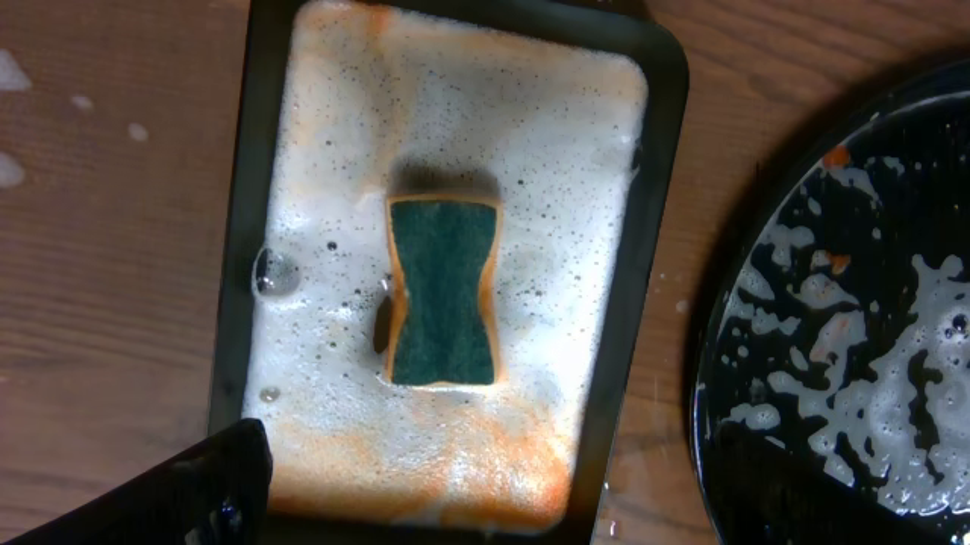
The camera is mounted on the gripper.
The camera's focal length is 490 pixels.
Operator: how far forward must the claw go to be level with the green sponge
Answer in inches. Just the number. Write "not visible" for anything that's not in the picture.
Robot: 5
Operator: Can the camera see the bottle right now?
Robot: nope
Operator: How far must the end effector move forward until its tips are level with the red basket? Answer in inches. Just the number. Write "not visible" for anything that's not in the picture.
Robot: not visible
